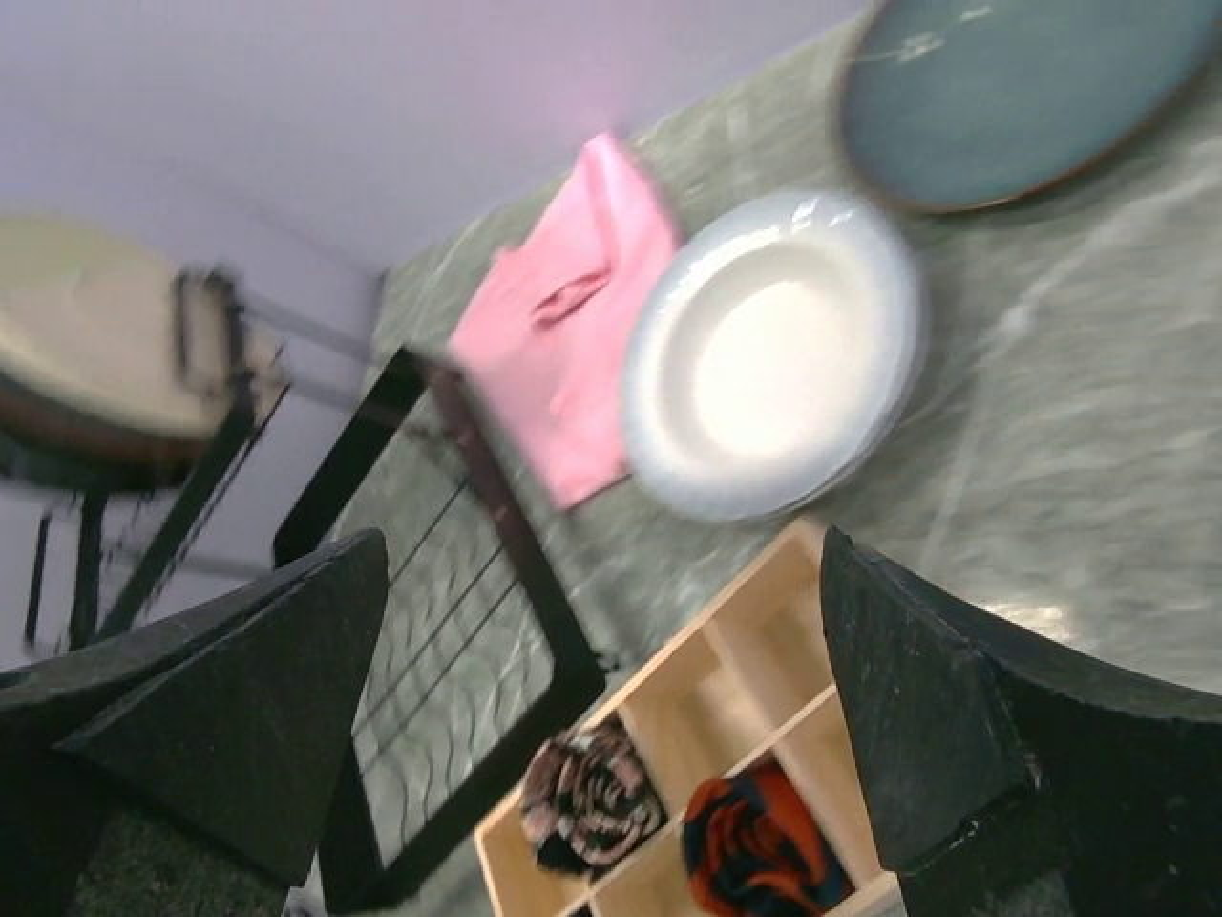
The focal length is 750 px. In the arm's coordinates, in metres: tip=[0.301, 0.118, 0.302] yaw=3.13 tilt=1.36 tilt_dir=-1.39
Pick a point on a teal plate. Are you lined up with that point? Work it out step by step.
Teal plate: pixel (978, 104)
Spot straight below the gripper: (1049, 680)
Offset right in the image ~ 0.033 m, ignoring height (the point only appears left of the landing spot because of the viewpoint)
Offset up in the image ~ 0.325 m
Image right, in the arm's axes = (cos(yaw), sin(yaw)) = (cos(3.13), sin(3.13)) = (-1.000, 0.012)
Image up, in the arm's axes = (-sin(yaw), cos(yaw)) = (-0.012, -1.000)
Move = offset right * image right + offset up * image up = 0.033 * (-1.000, 0.012) + 0.325 * (-0.012, -1.000) = (-0.037, -0.325) m
Goal = tip + move = (0.301, 0.118) + (-0.037, -0.325) = (0.264, -0.207) m
Distance to move = sqrt((-0.037)**2 + (-0.325)**2) = 0.327 m
Lined up (within 0.02 m)? 0.327 >= 0.02, so no
